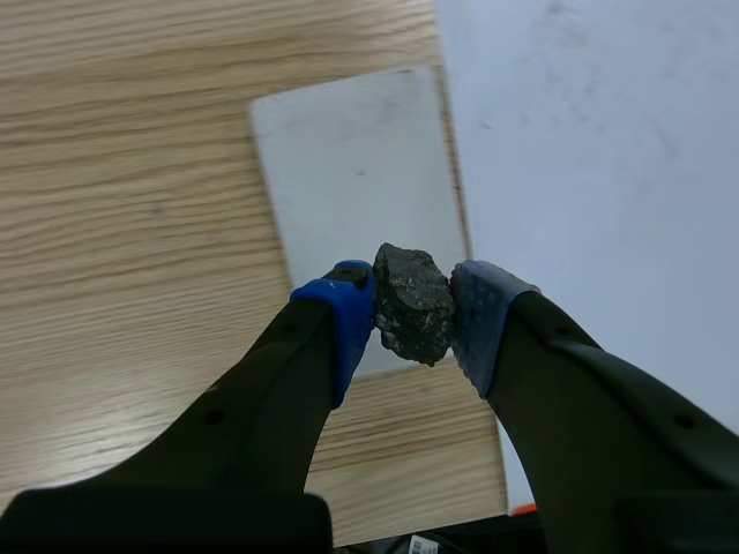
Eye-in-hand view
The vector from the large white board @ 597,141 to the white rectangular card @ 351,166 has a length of 91 mm.
